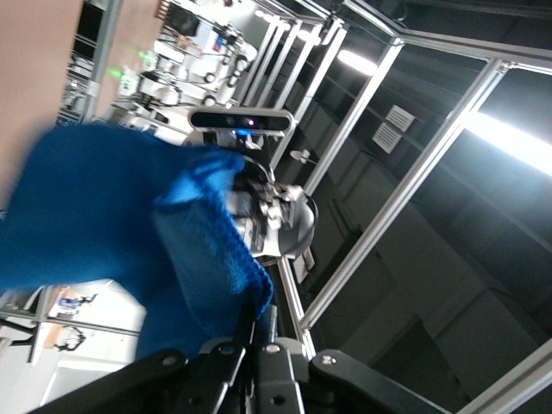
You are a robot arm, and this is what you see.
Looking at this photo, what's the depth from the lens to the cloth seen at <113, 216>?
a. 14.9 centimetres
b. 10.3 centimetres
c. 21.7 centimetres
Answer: c
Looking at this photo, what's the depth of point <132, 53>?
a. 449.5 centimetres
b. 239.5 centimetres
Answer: b
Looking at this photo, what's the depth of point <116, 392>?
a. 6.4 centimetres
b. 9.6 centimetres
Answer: b
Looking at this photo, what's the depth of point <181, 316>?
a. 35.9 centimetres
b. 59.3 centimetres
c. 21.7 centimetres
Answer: c
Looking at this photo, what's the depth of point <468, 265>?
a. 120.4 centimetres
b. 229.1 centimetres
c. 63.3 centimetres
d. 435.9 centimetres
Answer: b
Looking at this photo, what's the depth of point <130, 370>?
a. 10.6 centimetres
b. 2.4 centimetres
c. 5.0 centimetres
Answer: a
